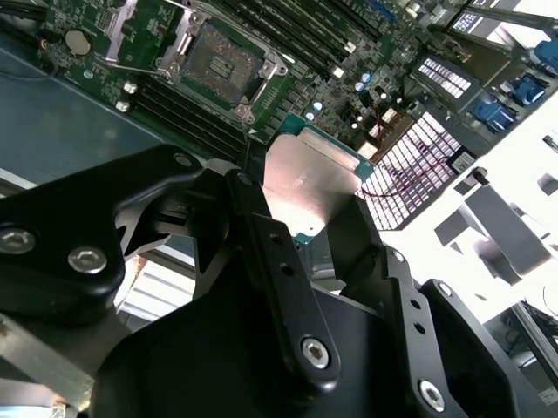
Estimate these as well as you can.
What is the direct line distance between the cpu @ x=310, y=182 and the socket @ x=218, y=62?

21.1 cm

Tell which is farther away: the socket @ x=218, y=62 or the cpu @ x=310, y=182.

the socket

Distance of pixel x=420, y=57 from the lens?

30.3 cm

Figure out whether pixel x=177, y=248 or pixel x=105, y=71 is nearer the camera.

pixel x=177, y=248

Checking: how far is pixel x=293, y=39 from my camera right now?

29.6 cm

